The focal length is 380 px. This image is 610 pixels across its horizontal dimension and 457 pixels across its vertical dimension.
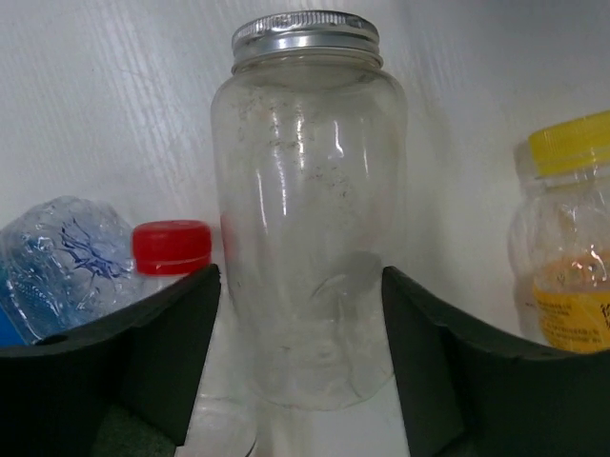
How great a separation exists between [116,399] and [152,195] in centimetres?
13.1

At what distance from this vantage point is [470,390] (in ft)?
0.206

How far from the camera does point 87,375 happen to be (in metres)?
0.063

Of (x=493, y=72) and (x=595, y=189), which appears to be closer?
(x=595, y=189)

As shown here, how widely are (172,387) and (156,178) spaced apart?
11.6cm

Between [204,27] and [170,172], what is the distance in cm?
7.0

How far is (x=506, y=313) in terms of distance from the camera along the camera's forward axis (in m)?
0.180

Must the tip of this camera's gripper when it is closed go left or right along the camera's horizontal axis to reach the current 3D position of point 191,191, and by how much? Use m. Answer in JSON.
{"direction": "left", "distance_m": 0.055}

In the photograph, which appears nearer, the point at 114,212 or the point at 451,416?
the point at 451,416

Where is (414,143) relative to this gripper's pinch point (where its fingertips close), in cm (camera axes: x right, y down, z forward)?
(5.2, -5.7, 2.2)

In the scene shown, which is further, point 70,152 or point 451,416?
point 70,152

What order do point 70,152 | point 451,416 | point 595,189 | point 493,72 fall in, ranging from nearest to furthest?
point 451,416 → point 595,189 → point 493,72 → point 70,152

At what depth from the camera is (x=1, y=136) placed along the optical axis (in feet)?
0.621

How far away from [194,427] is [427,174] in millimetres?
184

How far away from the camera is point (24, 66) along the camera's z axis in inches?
7.19

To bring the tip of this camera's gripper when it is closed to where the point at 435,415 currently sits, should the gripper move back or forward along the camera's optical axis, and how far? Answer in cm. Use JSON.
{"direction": "back", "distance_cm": 6.8}

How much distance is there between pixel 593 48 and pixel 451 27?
6.1 cm

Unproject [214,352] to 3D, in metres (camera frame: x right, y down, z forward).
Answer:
(-0.052, 0.067, 0.198)

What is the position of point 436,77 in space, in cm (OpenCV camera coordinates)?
(5.5, -6.6, 16.6)

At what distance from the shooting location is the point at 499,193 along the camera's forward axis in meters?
0.171

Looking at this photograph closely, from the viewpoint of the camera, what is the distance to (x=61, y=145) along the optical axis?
0.614 ft

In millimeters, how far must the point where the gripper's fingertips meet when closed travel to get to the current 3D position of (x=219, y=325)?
71

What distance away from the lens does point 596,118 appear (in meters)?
0.133

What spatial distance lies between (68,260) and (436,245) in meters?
0.180

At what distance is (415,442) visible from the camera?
98mm

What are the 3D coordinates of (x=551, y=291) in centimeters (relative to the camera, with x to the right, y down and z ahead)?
(9.2, 2.5, 14.3)

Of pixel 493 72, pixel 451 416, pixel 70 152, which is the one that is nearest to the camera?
pixel 451 416
